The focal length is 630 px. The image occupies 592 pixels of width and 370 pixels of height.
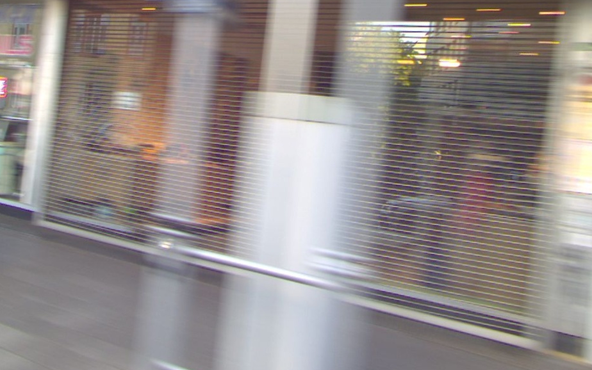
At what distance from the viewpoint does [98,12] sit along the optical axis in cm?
827

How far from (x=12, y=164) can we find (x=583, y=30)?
23.5 feet

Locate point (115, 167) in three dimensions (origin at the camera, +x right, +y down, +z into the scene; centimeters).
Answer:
(-240, -22, 810)

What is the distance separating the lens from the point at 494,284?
626 centimetres

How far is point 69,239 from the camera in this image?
744 cm

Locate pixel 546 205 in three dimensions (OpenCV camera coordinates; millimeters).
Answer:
(2021, 148, 5521)

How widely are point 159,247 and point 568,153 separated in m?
4.47

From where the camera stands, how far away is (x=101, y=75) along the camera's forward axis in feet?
24.5

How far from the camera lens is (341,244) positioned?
10.4ft

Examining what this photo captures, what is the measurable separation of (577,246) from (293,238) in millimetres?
3397

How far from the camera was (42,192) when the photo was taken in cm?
782

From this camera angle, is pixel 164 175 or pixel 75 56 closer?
pixel 164 175

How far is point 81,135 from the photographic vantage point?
24.8ft

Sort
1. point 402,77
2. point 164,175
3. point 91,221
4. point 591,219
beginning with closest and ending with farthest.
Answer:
1. point 591,219
2. point 402,77
3. point 164,175
4. point 91,221

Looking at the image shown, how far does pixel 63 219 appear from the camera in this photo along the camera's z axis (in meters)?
7.72

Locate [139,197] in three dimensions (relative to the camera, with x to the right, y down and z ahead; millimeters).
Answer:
(-2076, 164, 8147)

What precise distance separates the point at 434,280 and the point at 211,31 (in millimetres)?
3749

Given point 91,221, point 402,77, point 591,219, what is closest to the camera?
point 591,219

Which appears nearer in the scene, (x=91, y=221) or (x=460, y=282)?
(x=460, y=282)

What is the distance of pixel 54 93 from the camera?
7.79m

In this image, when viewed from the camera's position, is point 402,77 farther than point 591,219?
Yes

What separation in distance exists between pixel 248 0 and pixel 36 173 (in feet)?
11.6

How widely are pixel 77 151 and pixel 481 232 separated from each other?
5.17m
